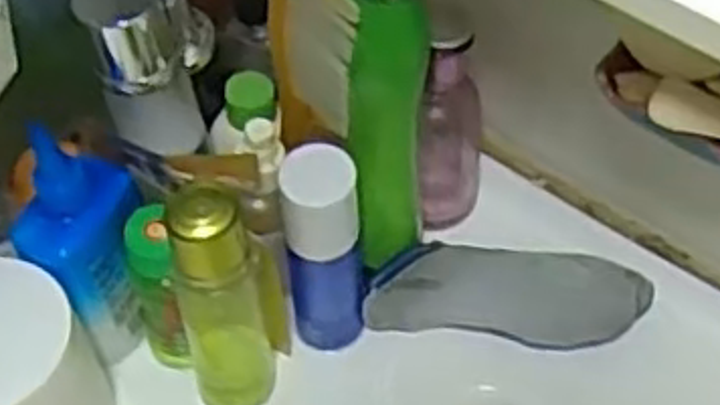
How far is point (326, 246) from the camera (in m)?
0.60
